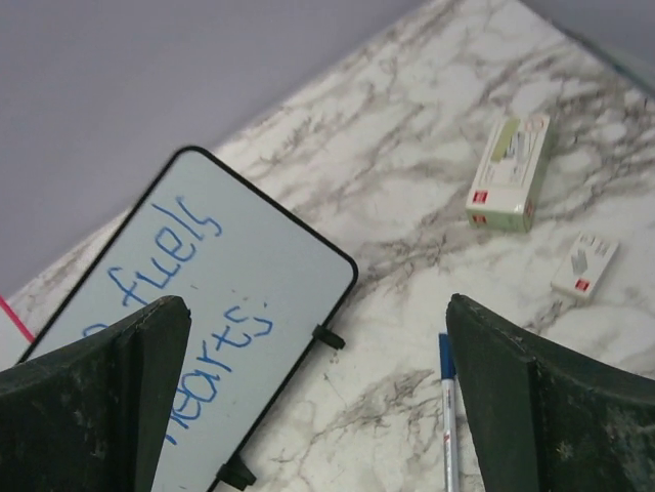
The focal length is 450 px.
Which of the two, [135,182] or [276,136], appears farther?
[135,182]

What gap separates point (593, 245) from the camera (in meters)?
0.363

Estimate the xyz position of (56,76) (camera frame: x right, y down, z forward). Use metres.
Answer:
(-0.380, -0.237, 0.623)

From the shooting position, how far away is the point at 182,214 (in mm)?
402

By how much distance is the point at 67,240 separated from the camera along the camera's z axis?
842 mm

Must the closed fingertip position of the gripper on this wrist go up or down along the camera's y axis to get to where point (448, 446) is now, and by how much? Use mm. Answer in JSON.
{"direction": "down", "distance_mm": 142}

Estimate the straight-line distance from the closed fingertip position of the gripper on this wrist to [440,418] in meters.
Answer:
0.276

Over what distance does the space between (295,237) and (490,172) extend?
0.644ft

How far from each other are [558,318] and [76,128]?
706 millimetres

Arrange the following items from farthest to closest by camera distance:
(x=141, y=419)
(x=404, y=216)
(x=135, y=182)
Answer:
1. (x=135, y=182)
2. (x=404, y=216)
3. (x=141, y=419)

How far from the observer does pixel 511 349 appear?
3.60 inches

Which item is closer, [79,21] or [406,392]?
[406,392]

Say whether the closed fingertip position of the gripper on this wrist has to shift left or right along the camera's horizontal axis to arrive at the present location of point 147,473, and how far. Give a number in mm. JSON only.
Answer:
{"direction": "left", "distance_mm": 41}

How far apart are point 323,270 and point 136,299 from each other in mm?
173

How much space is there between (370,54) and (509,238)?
1.272 feet

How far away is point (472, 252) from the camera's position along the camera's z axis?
431 mm

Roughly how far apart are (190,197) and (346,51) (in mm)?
422

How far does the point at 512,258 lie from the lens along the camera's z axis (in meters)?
0.407

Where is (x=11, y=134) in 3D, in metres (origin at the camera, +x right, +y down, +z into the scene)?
(-0.475, -0.167, 0.667)

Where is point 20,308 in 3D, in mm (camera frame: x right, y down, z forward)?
(-588, 119, 849)

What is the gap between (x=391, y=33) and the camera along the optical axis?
66.6 centimetres

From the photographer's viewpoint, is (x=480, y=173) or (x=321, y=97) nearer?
(x=480, y=173)

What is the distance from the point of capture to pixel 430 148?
51.9cm

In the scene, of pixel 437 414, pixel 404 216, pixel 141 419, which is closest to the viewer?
pixel 141 419

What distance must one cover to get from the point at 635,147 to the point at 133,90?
25.42 inches

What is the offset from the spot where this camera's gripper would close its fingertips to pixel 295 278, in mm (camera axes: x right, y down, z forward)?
(-27, 11, 279)

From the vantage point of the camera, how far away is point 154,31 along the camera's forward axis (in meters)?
0.612
